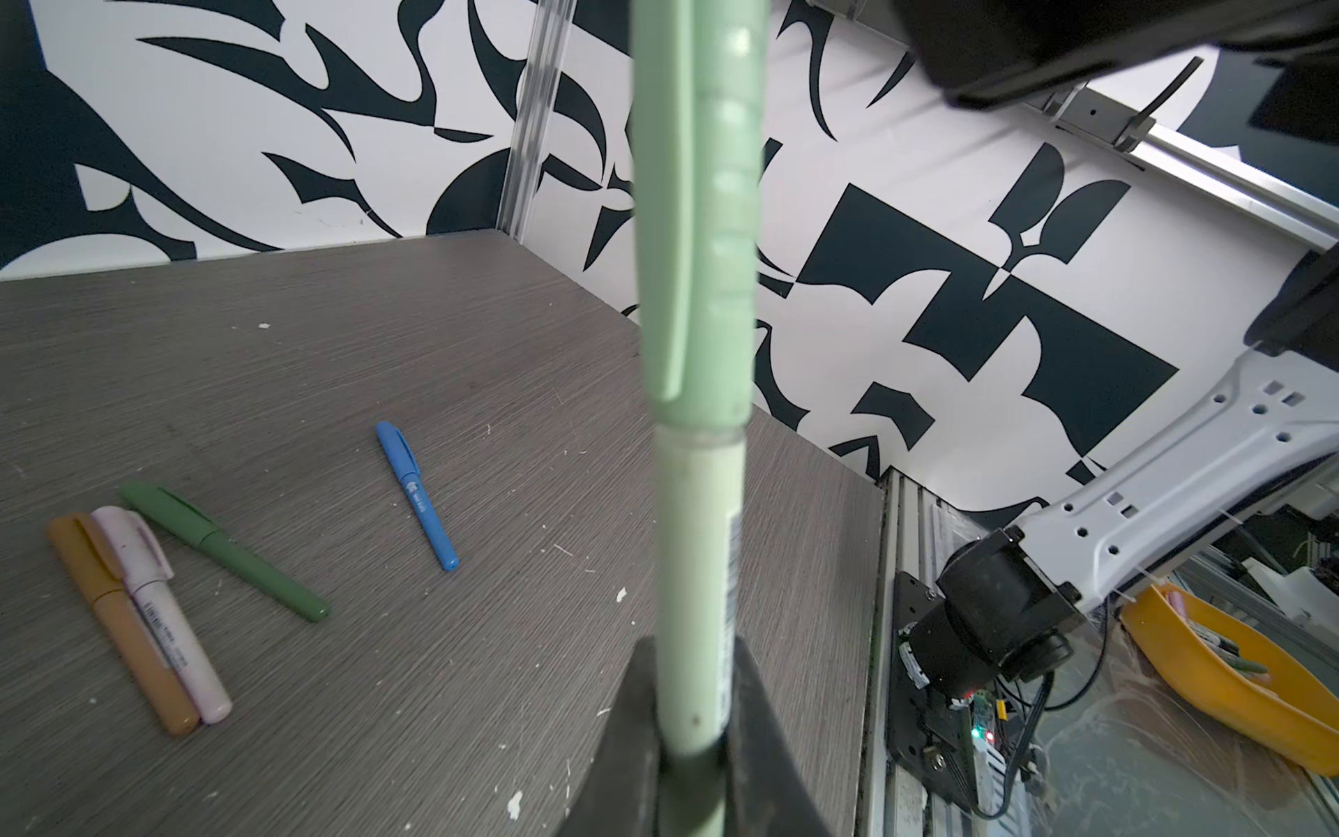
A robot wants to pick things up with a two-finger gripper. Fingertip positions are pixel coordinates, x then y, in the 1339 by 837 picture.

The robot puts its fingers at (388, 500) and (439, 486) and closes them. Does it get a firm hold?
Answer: Yes

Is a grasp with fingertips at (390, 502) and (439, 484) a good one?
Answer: Yes

